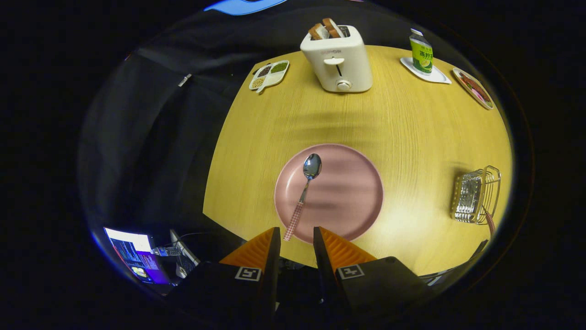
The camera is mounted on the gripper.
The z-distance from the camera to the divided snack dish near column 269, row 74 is 45.2 cm.
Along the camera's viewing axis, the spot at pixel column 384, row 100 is 26.3 cm out.
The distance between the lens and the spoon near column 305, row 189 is 29.9 cm.
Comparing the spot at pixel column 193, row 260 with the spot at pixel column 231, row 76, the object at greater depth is the spot at pixel column 231, row 76.
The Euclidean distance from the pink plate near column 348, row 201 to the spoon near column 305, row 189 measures 8.9 cm.
